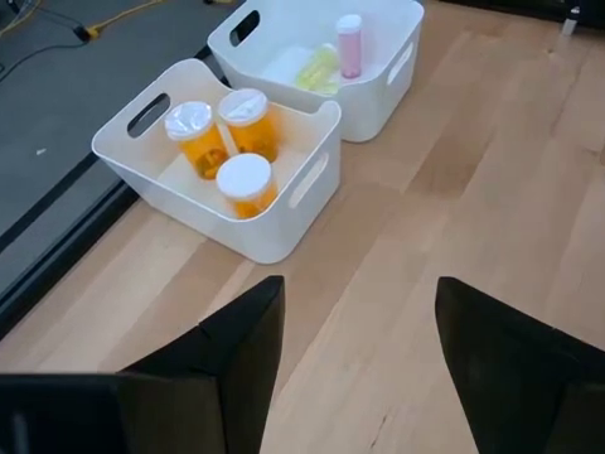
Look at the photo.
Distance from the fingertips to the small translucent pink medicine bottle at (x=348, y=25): 40.1 centimeters.
